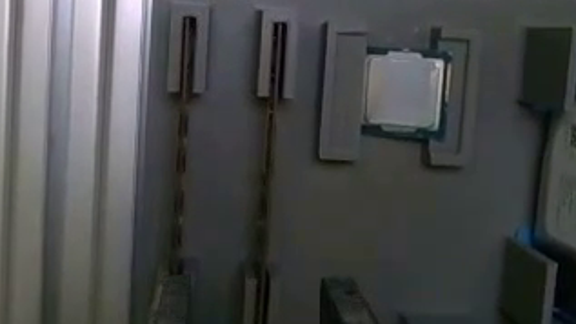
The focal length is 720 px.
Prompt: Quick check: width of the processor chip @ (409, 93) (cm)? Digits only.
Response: 3.1

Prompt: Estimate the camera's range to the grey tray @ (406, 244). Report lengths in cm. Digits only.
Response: 31.4

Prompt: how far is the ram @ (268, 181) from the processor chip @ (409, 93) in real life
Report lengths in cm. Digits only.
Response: 7.0

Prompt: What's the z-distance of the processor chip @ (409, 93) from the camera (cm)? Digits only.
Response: 29.9

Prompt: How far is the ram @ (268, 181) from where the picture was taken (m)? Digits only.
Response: 0.306

